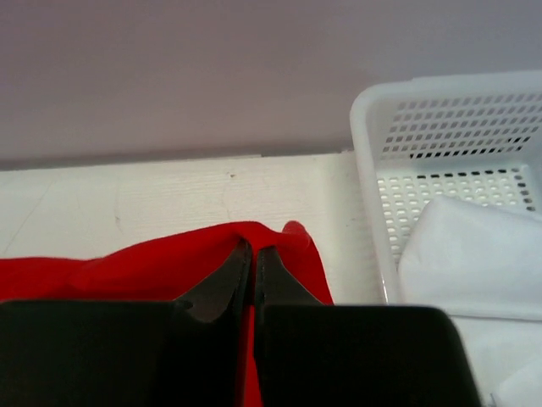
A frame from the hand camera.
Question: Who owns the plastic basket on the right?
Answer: The photo doesn't show who owns it.

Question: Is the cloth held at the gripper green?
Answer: No, it's red.

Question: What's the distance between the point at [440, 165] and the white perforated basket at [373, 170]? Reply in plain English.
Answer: About 6.1 in apart.

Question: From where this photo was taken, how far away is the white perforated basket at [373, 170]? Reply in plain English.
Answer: 10.5 in or so.

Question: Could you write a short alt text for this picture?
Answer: A dark gripper holds red fabric over a white surface, beside a white basket with white material inside.

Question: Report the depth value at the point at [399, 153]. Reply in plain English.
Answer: 13.9 in from the camera.

